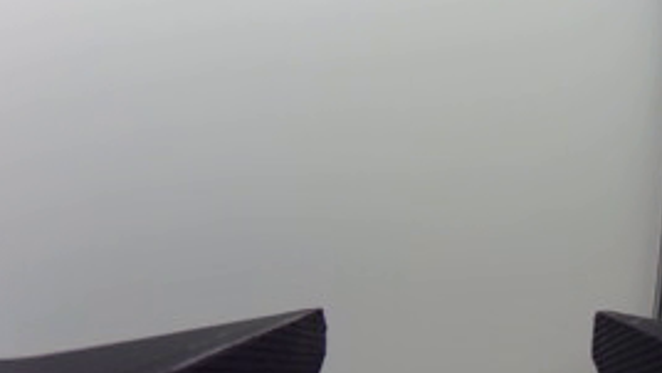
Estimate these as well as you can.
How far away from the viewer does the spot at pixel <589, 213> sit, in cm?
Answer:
I'd estimate 57.6 centimetres.
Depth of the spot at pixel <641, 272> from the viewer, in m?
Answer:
Maybe 0.584 metres.
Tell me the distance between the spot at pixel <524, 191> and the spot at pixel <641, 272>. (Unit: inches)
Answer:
Around 7.2 inches.
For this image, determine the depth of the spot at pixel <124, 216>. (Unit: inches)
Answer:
The spot at pixel <124, 216> sits about 23.7 inches away.
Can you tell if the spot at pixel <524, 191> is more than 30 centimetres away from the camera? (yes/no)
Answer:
Yes
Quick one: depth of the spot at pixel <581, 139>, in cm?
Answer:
56.4 centimetres from the camera.
